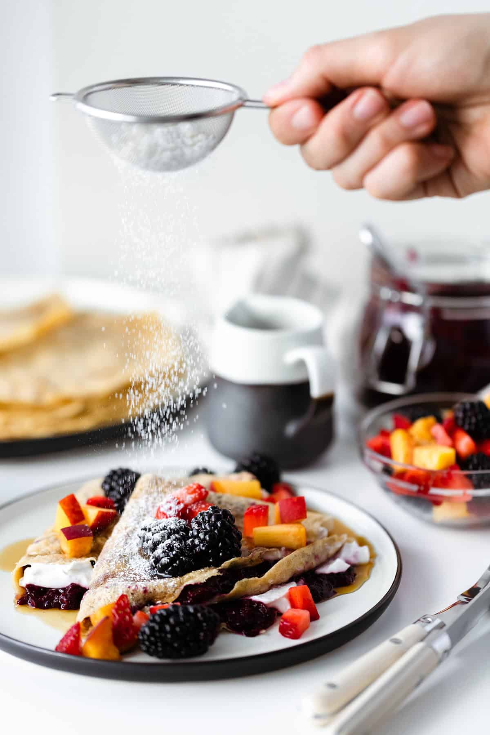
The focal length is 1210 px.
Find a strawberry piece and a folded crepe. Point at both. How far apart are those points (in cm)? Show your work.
Strawberry piece: at (123, 624), depth ≈ 43.2 cm
Folded crepe: at (153, 589), depth ≈ 45.3 cm
Gap across the image ≈ 1.3 cm
Depth gap = 45.3 - 43.2 = 2.1 cm
Total distance = √(gap across the image² + depth gap²) = √(1.3² + 2.1²) = 2.5 cm
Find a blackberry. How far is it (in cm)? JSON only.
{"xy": [179, 631], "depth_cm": 42.2}
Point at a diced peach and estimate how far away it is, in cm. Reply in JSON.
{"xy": [281, 536], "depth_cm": 48.6}
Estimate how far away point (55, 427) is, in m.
0.633
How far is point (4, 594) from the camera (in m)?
0.468
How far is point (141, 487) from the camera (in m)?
0.517
